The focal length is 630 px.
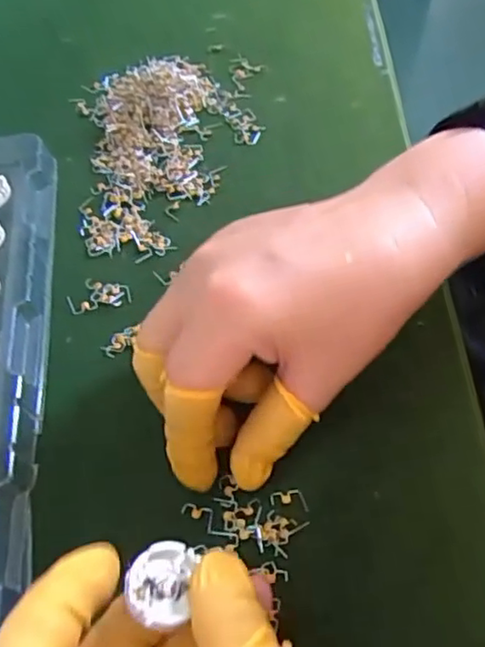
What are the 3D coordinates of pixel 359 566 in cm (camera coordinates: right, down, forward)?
(4.3, 8.9, 22.7)

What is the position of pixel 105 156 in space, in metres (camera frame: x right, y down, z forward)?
(-0.075, -0.093, 0.359)

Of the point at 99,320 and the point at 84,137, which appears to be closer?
the point at 99,320

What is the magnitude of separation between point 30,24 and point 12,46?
0.75 inches

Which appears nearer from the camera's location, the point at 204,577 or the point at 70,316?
the point at 204,577

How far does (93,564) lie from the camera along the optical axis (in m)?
0.17

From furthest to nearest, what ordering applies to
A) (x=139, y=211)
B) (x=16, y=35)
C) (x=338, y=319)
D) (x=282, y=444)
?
(x=16, y=35) → (x=139, y=211) → (x=282, y=444) → (x=338, y=319)

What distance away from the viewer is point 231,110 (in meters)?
0.38

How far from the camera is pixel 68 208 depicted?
0.34 metres

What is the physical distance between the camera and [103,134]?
0.37 meters

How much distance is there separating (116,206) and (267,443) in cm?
16.8

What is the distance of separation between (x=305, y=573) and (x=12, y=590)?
4.09 inches

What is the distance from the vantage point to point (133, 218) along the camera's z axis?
0.33 meters

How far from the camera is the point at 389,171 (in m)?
0.23

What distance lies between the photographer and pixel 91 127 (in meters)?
0.38

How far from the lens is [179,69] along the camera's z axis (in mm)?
383

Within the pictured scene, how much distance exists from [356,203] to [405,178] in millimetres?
21

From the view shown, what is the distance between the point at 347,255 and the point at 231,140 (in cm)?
18.4

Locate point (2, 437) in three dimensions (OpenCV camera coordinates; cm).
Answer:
(-9.3, 4.4, 25.1)

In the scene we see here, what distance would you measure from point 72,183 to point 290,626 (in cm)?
25.3

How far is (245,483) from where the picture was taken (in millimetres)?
235

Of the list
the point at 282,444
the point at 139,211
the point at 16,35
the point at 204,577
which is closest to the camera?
the point at 204,577

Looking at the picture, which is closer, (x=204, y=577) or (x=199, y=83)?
(x=204, y=577)
